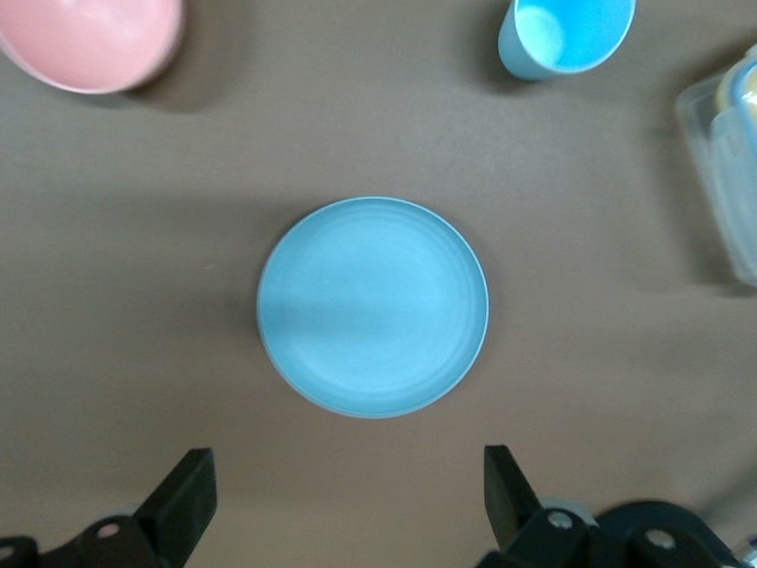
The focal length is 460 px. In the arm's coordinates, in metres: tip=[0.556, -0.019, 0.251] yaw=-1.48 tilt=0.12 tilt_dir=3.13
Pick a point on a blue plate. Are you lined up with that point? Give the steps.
Blue plate: pixel (374, 298)
Going straight down, the gripper lands at: (369, 287)
Error right in the picture ≈ 0.004 m
Error up in the picture ≈ -0.010 m
Picture right, in the arm's axes = (cos(yaw), sin(yaw)) = (cos(-1.48), sin(-1.48)) = (0.091, -0.996)
Picture up, in the arm's axes = (-sin(yaw), cos(yaw)) = (0.996, 0.091)
Move = error right × picture right + error up × picture up = 0.004 × (0.091, -0.996) + (-0.010) × (0.996, 0.091) = (-0.010, -0.005) m
Target = tip + move = (0.556, -0.019) + (-0.010, -0.005) = (0.546, -0.024) m
Length of the move = √((-0.010)² + (-0.005)²) = 0.011 m
Lined up (within 0.02 m)? 0.011 < 0.02, so yes
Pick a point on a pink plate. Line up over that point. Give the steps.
Pink plate: pixel (83, 46)
Going straight down, the gripper lands at: (369, 287)
Error right in the picture ≈ -0.216 m
Error up in the picture ≈ 0.195 m
Picture right, in the arm's axes = (cos(yaw), sin(yaw)) = (cos(-1.48), sin(-1.48)) = (0.091, -0.996)
Picture up, in the arm's axes = (-sin(yaw), cos(yaw)) = (0.996, 0.091)
Move = error right × picture right + error up × picture up = -0.216 × (0.091, -0.996) + 0.195 × (0.996, 0.091) = (0.175, 0.233) m
Target = tip + move = (0.556, -0.019) + (0.175, 0.233) = (0.731, 0.214) m
Length of the move = √(0.175² + 0.233²) = 0.291 m
Lined up already (within 0.02 m)? 0.291 ≥ 0.02, so no
